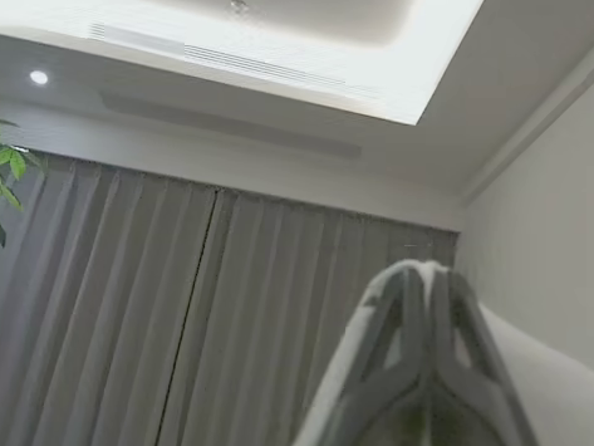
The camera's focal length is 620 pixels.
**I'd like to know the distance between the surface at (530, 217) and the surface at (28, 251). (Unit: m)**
Approximately 2.78m

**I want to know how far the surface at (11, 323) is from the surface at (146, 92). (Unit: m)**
Approximately 1.46m

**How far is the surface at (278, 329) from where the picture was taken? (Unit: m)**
Approximately 3.76m

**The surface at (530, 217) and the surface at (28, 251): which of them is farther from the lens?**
The surface at (28, 251)

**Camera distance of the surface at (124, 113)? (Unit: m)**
Approximately 3.92m

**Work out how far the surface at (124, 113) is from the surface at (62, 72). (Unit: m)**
Approximately 0.42m

